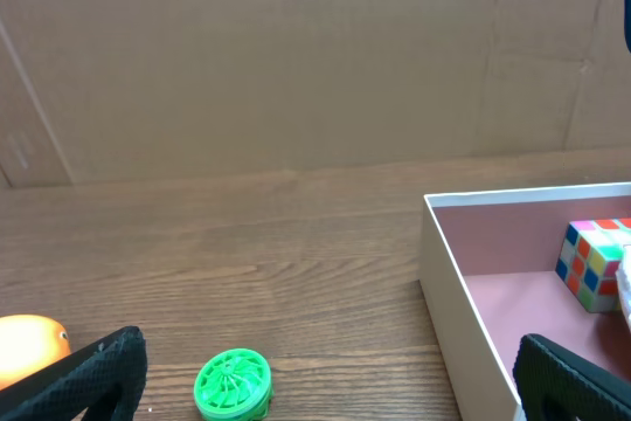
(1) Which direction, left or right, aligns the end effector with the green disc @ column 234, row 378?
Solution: Left.
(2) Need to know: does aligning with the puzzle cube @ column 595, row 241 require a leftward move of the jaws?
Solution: No.
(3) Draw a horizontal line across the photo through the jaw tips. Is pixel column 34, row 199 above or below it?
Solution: Above.
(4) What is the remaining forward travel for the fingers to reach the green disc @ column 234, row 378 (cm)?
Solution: Roughly 10.5 cm.
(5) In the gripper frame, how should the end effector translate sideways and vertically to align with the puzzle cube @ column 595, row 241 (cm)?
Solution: Right: 21.2 cm and down: 8.3 cm.
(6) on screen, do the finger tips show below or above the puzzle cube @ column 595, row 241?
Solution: Below.
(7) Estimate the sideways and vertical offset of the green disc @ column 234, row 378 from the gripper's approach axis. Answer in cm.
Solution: Left: 6.5 cm and down: 13.7 cm.
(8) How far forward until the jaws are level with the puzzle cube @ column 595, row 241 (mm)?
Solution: Roughly 192 mm.
